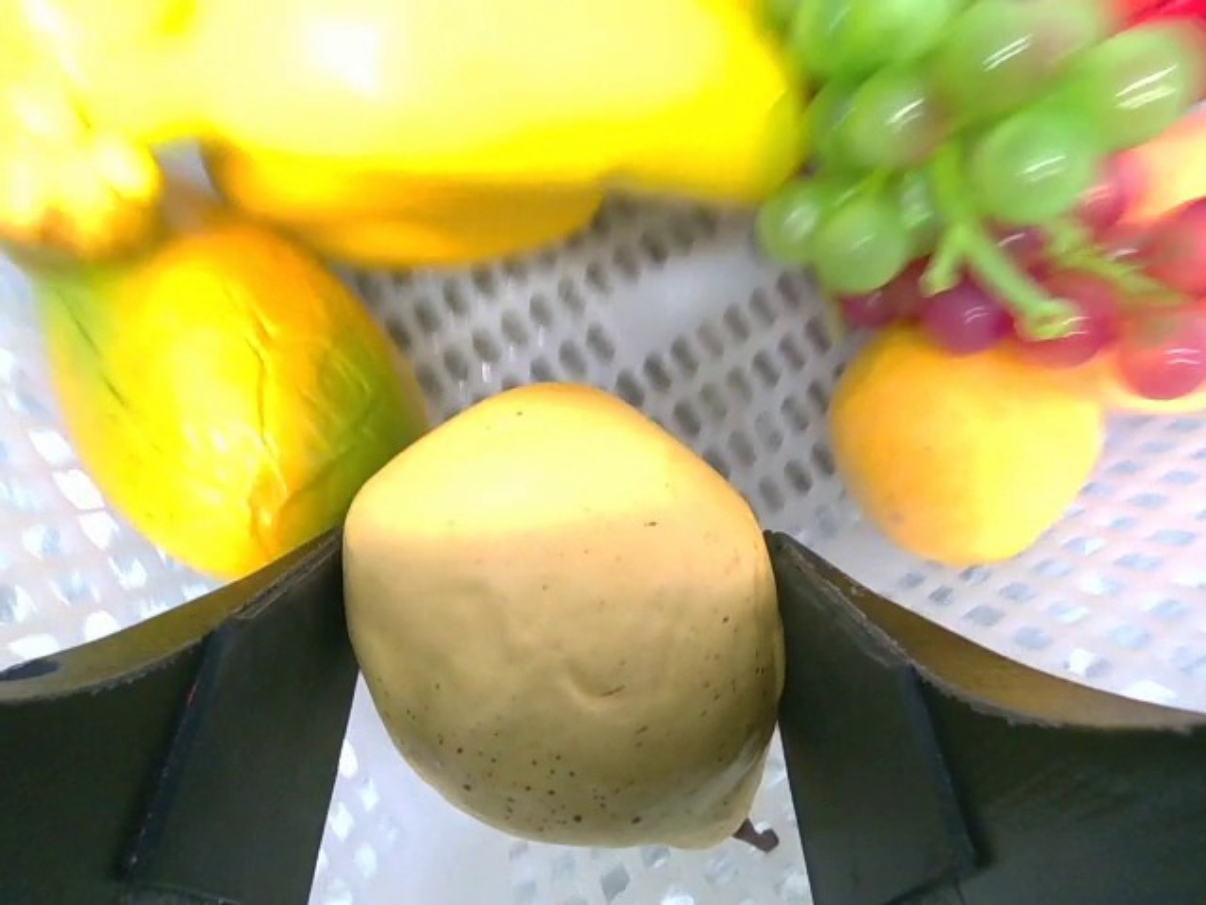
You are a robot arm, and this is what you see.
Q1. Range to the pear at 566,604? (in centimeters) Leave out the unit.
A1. 10

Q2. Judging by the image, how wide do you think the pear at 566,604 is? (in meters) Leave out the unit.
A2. 0.07

